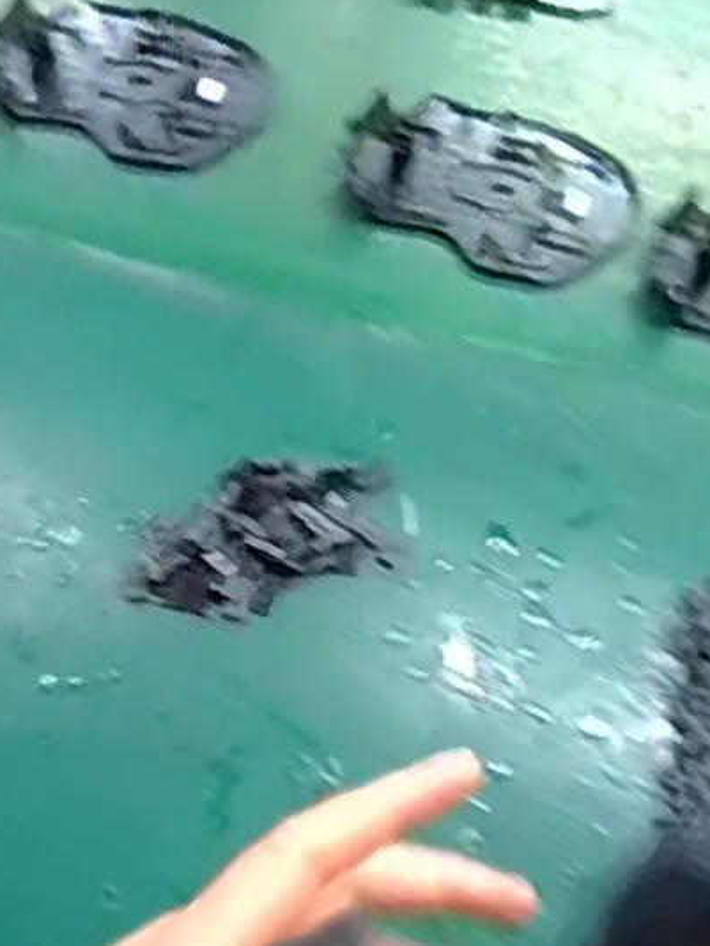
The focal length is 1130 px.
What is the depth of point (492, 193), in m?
0.448
